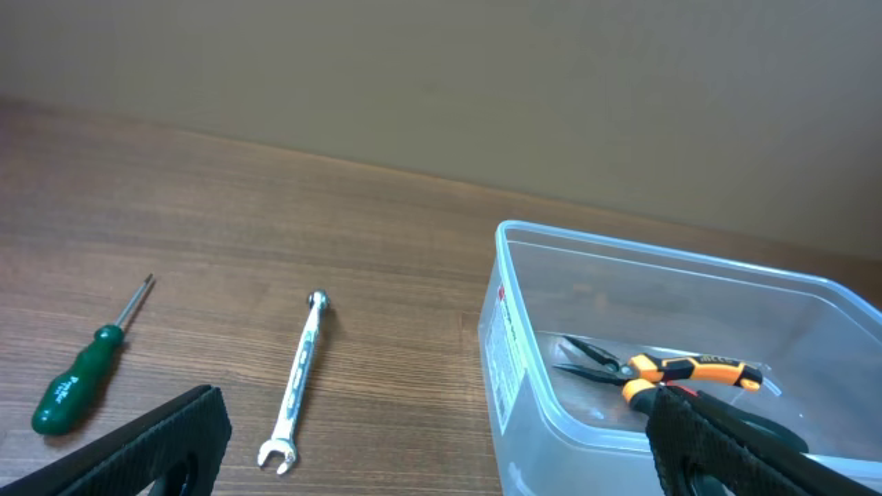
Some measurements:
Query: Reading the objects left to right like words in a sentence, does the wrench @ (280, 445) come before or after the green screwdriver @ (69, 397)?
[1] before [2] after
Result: 2
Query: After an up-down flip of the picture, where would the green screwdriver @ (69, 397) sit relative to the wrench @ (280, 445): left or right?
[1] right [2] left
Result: 2
